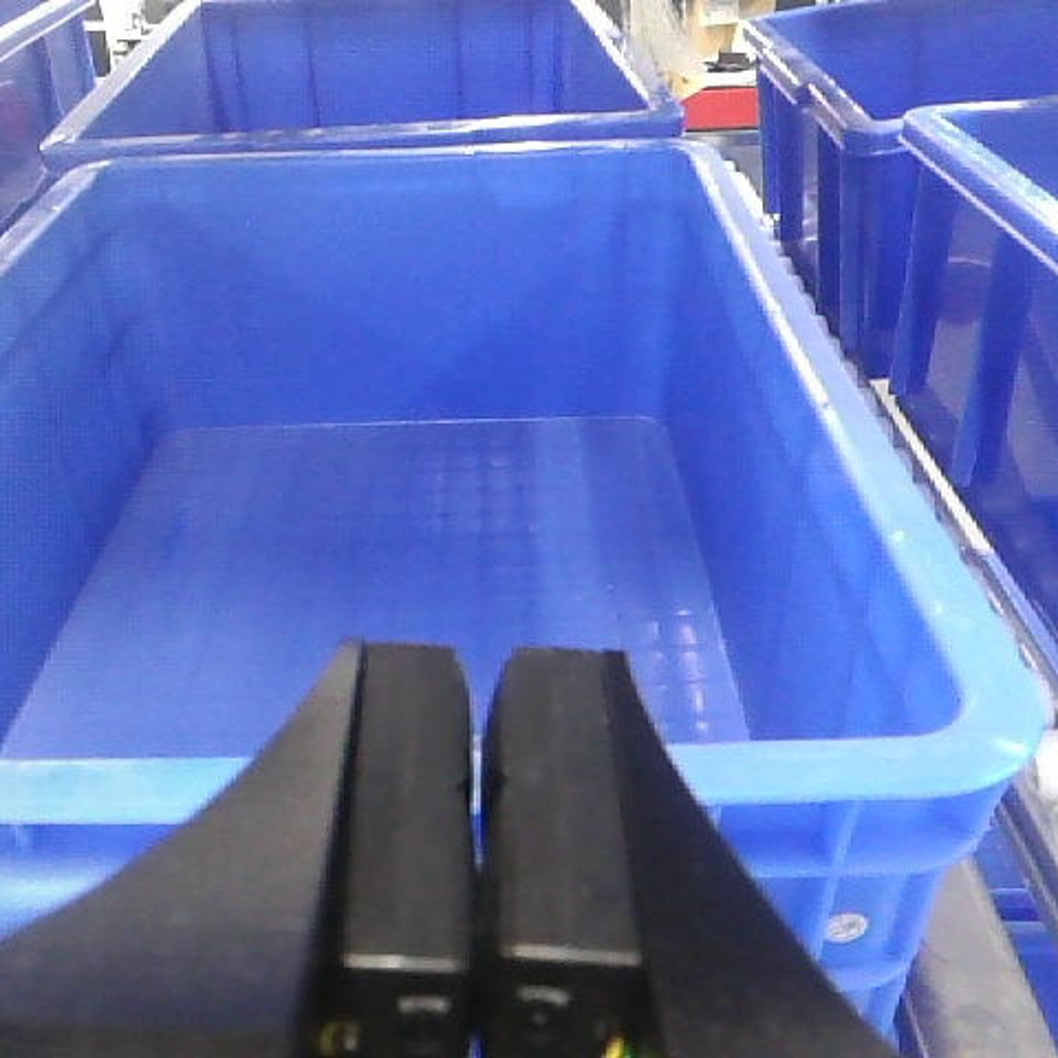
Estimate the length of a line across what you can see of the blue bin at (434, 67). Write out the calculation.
Real span ≈ 34.5 cm
Endpoints: (101, 87), (640, 56)
Span in the image = √((640 − 101)² + (87 − 56)²) = 540 px
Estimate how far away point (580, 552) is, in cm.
52.0
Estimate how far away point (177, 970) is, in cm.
6.5
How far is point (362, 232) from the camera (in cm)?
57.1
